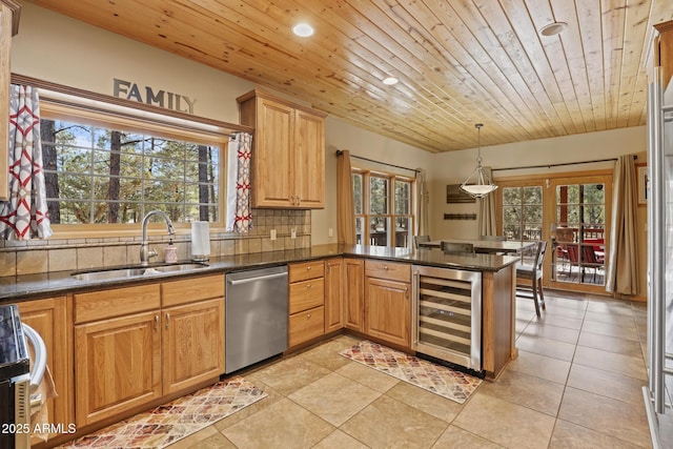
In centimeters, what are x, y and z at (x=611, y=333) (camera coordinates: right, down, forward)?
(289, 115, 353)

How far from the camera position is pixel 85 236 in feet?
7.77

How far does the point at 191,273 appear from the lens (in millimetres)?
2287

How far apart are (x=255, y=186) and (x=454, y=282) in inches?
76.7

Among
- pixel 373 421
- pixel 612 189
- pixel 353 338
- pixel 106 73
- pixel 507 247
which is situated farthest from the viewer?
pixel 612 189

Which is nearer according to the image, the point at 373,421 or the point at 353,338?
the point at 373,421

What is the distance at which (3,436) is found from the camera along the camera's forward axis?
2.37 ft

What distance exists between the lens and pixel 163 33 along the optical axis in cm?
248

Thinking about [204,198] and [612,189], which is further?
[612,189]

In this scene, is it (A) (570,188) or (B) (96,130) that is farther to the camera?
(A) (570,188)

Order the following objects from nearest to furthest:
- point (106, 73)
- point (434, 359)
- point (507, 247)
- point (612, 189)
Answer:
point (106, 73) → point (434, 359) → point (507, 247) → point (612, 189)

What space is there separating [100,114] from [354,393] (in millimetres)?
2712

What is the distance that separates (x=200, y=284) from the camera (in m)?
2.34

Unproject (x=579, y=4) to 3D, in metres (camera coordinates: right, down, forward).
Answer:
(1.54, -1.39, 2.13)

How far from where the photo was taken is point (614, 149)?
16.6ft

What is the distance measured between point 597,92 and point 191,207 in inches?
172

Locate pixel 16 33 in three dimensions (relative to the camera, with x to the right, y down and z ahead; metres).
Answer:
(-1.79, -1.07, 1.87)

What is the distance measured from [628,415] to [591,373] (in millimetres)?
596

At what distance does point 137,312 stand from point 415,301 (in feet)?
6.90

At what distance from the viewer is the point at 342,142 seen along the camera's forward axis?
4688 millimetres

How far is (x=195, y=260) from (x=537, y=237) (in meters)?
5.49

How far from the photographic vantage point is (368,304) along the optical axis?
3.28 meters

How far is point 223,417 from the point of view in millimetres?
2080
